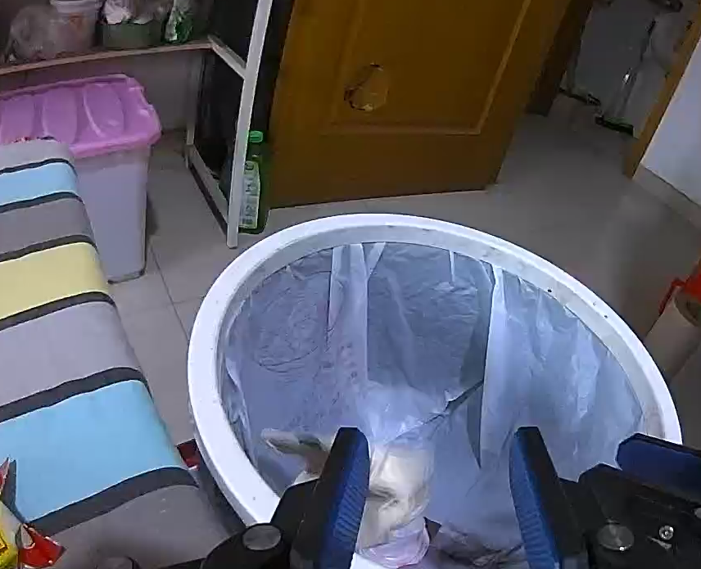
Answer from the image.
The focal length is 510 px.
Input: Please report the distance between the lens and the surface at x=341, y=64. [mm] Digits only.
Output: 1085
Input: Depth to the pink-lidded storage box near x=32, y=127, please. [mm] Digits only.
Output: 732
Input: What distance separates the white trash bin near x=621, y=344 from the camera (mm)? Digits only.
Output: 259
